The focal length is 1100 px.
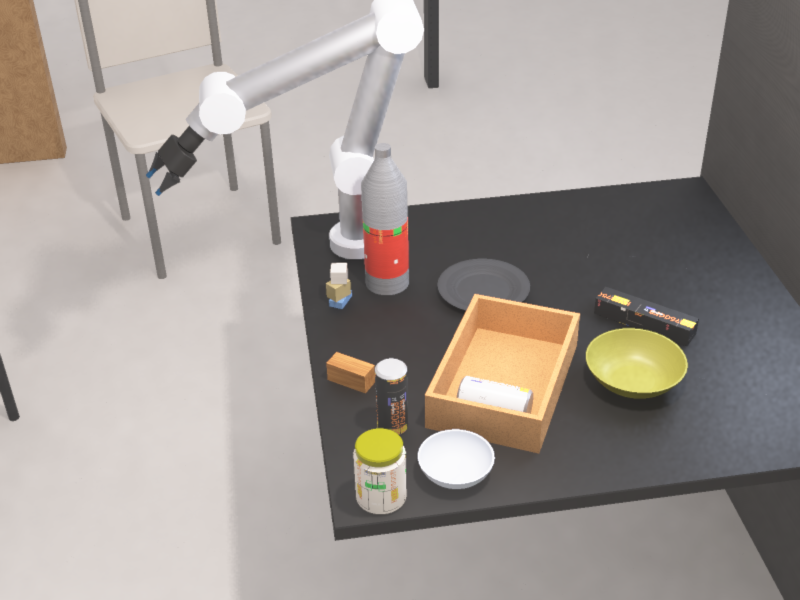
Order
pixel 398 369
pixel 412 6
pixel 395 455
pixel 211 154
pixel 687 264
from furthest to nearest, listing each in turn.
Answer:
pixel 211 154, pixel 687 264, pixel 412 6, pixel 398 369, pixel 395 455

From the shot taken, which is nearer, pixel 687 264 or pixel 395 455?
pixel 395 455

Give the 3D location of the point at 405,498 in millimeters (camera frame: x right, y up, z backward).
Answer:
(9, -315, -1743)

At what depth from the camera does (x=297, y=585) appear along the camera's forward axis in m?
2.41

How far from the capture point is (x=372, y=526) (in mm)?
1718

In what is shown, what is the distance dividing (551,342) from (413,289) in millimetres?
314

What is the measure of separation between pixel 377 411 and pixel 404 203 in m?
0.45

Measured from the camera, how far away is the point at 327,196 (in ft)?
12.21

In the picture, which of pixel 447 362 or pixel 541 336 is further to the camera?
pixel 541 336

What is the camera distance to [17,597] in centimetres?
239.9

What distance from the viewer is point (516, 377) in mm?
1982

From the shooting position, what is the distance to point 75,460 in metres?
2.73

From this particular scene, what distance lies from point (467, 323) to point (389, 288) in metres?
0.24

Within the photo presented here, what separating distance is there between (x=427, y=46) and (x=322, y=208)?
982 mm

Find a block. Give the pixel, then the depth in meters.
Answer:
[338,290], 2.139 meters

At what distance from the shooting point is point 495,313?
6.772 feet

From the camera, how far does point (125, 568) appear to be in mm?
2457

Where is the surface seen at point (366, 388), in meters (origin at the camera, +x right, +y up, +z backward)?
(-0.060, -0.158, -1.958)
